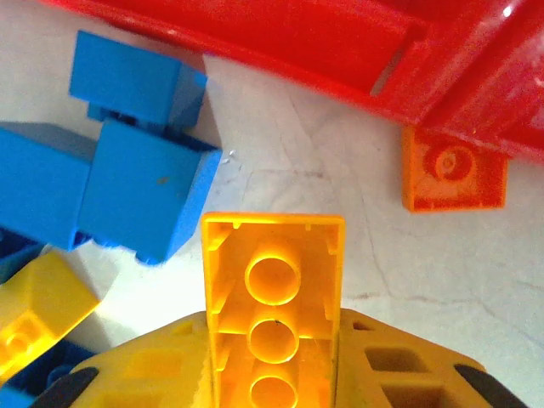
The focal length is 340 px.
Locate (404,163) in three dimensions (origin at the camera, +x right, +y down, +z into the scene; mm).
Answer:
(49, -15, 120)

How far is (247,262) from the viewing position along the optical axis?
88 mm

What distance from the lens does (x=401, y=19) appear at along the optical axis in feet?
0.244

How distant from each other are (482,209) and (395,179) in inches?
1.39

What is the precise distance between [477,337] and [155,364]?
134 mm

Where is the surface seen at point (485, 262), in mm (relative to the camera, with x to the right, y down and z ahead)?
(86, 23, 131)

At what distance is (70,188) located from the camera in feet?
0.346

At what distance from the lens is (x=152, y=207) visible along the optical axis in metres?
0.104

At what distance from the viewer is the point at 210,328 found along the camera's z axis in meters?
0.076

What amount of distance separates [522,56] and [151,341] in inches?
3.86

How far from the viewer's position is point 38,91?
0.432ft

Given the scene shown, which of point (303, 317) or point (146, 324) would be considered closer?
point (303, 317)

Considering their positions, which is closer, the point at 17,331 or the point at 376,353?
the point at 376,353

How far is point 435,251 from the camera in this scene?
132 millimetres

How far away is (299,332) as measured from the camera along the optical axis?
8.0 centimetres

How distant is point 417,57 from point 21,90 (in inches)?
5.70

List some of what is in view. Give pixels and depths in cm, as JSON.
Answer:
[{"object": "small orange plastic brick", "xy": [455, 170], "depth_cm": 11.7}, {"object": "small blue plastic bricks", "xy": [144, 187], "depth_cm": 10.3}, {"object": "yellow hollow-bottomed plastic brick", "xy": [272, 272], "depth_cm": 8.2}]

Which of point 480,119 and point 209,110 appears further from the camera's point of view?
point 209,110
